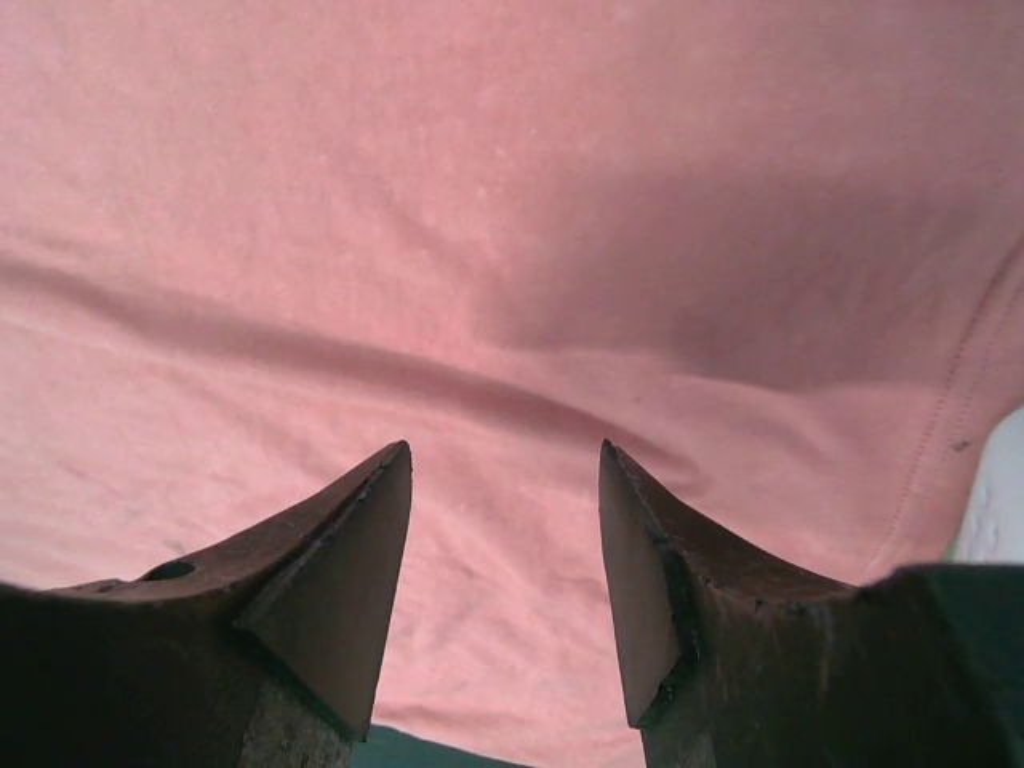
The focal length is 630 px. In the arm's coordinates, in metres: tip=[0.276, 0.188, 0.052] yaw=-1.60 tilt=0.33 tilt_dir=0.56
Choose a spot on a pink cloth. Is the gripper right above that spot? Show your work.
Pink cloth: pixel (503, 236)
Going straight down, the gripper lands at: (535, 365)
Error right in the image ~ -0.008 m
Error up in the image ~ 0.039 m
Image right, in the arm's axes = (cos(yaw), sin(yaw)) = (cos(-1.60), sin(-1.60)) = (-0.029, -1.000)
Image up, in the arm's axes = (-sin(yaw), cos(yaw)) = (1.000, -0.029)
Move = error right * image right + error up * image up = -0.008 * (-0.029, -1.000) + 0.039 * (1.000, -0.029) = (0.039, 0.007) m
Target = tip + move = (0.276, 0.188) + (0.039, 0.007) = (0.315, 0.195) m
Length of the move = sqrt(0.039**2 + 0.007**2) = 0.040 m
Lined up (within 0.02 m)? 0.040 >= 0.02, so no
